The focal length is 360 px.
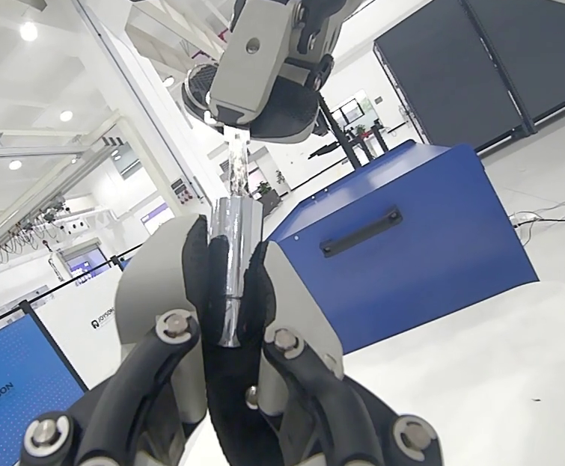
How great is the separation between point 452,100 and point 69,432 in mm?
4401

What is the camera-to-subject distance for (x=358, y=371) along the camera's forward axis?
549 millimetres

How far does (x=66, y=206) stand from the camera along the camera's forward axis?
6.546 metres

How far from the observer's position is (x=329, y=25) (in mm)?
167

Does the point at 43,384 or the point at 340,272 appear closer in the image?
the point at 340,272

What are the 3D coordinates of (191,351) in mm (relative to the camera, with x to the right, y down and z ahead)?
(-22, 29, 84)

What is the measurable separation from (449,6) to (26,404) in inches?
204.57

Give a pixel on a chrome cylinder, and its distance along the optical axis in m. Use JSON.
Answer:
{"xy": [237, 268], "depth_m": 0.116}

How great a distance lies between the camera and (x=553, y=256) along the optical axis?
1.773 m

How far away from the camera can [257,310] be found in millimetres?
112

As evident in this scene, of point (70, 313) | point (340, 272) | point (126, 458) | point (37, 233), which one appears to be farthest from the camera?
point (37, 233)

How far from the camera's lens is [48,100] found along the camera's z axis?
5346mm

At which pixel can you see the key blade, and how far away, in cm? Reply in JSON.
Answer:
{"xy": [238, 166], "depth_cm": 13.8}

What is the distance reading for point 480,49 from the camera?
3.690m

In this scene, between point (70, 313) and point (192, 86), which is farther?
point (70, 313)

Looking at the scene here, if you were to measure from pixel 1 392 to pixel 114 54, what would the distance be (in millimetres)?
4702

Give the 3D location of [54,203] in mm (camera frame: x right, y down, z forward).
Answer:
(-4373, -595, 6358)

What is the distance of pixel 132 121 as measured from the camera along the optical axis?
5300 mm

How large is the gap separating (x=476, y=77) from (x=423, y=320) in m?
3.917
